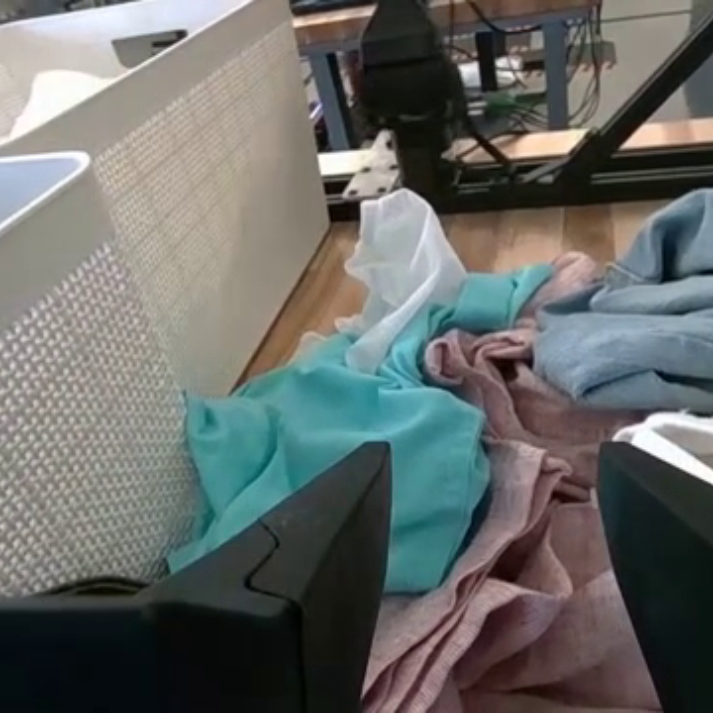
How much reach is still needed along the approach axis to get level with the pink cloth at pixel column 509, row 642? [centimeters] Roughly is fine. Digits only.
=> 5
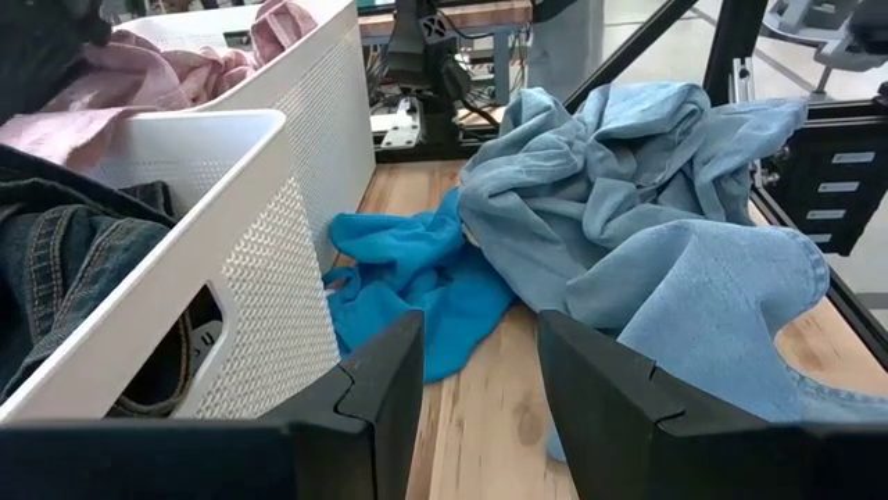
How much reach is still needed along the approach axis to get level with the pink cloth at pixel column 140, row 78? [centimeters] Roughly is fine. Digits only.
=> 21
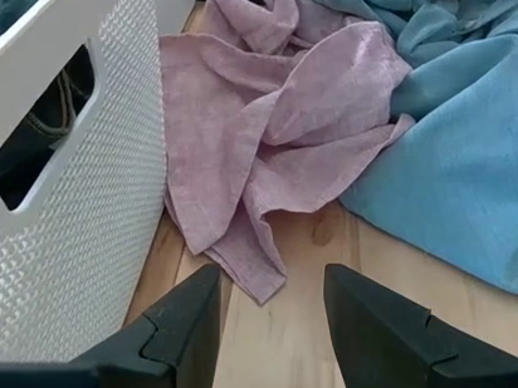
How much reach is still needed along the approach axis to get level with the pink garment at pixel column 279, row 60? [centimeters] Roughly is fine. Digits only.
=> 28
